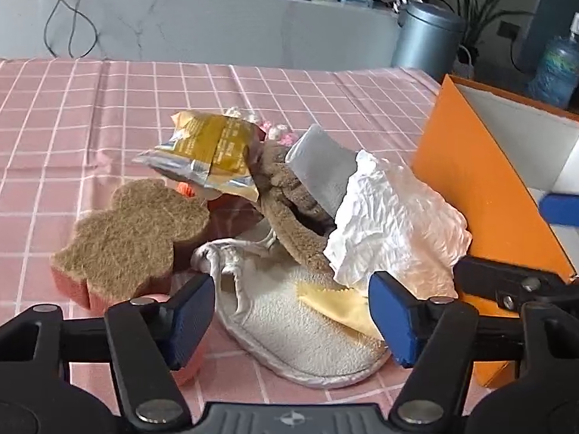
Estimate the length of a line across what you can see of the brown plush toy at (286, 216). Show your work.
Physical span: about 3.7 cm
Opposite edges: (271, 226), (314, 199)
Span in pixels = sqrt((314 - 271)^2 + (226 - 199)^2) = 51 px
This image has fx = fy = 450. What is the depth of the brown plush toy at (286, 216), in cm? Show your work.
Depth = focal length * physical span / span in pixels = 450 * 3.7 / 51 = 32.6 cm
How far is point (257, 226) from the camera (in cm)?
36.1
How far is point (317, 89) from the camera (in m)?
0.638
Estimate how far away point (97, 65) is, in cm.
57.7
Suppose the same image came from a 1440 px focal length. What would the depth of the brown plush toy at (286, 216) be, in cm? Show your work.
Depth = focal length * physical span / span in pixels = 1440 * 3.7 / 51 = 104.5 cm
